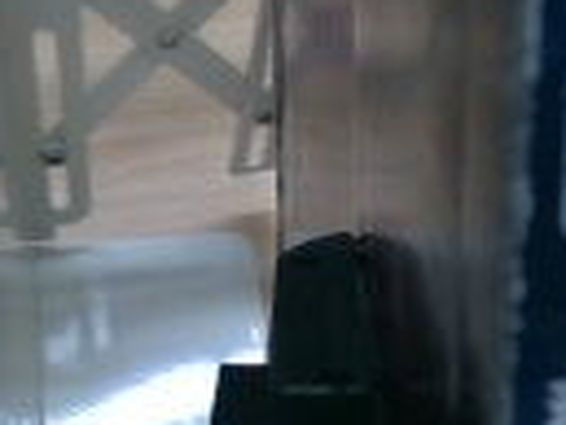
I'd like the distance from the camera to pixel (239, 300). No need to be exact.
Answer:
0.37 m
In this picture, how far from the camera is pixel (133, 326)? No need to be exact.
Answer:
0.36 m
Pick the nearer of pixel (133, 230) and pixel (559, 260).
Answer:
pixel (559, 260)
